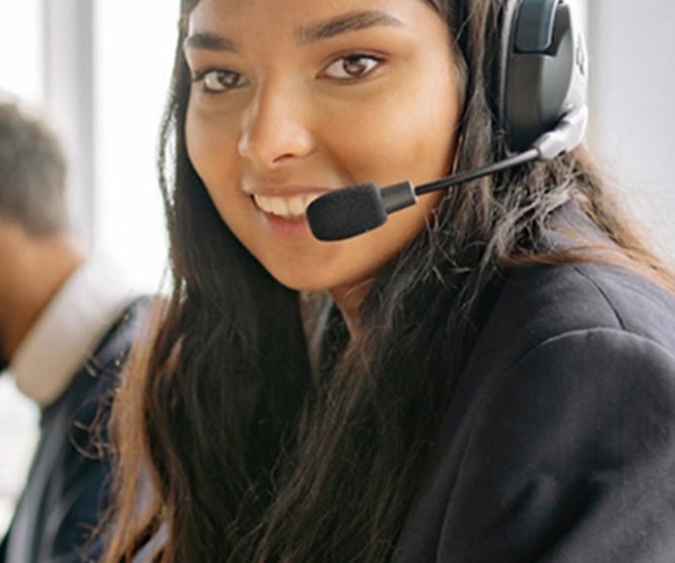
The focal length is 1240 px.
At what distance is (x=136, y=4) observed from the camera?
7.75 feet

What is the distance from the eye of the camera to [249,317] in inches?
41.3

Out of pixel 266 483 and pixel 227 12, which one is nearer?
pixel 227 12

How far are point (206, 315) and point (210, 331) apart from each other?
15mm

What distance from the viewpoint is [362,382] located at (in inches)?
34.3

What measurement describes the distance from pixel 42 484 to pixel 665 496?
999mm

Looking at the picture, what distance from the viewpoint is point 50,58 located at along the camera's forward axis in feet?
7.76

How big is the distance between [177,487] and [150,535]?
0.26ft

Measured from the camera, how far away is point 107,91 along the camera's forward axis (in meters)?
2.39

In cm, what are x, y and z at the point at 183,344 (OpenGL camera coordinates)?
(-13, -5, -107)

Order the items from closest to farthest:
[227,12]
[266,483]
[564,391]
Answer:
[564,391], [227,12], [266,483]

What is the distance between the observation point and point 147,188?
241 cm

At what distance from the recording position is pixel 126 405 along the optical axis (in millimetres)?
1120

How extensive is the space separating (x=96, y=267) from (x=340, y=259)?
2.55 feet

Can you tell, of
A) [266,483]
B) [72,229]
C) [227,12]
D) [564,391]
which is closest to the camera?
[564,391]

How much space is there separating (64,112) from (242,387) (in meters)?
1.48

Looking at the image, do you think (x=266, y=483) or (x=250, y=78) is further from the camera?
(x=266, y=483)

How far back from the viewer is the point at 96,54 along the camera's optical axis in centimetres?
237

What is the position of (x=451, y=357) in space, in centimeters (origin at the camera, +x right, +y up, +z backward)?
(7, -5, -83)

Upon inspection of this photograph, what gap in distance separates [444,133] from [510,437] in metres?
0.25

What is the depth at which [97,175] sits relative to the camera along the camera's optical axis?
241 cm

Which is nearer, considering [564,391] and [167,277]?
[564,391]

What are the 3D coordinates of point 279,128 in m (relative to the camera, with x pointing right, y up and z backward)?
(-0.04, 0.10, -0.82)
